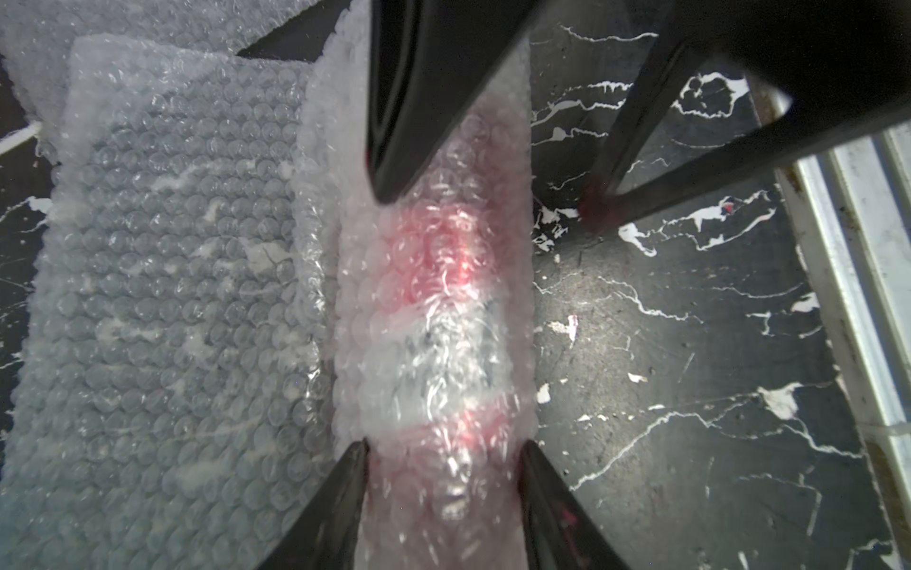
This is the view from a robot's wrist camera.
Q: For the next grasp on the bubble wrap at pixel (x=169, y=446), shift left or shift right?
A: The side of the gripper that the bubble wrap at pixel (x=169, y=446) is on is the left.
Q: How far away along the pointing direction is the bubble wrap at pixel (x=169, y=446) from the gripper fingertips? Answer in centimeters.
A: The bubble wrap at pixel (x=169, y=446) lies ahead of the gripper tips, along the gripper axis, by 3.1 cm.
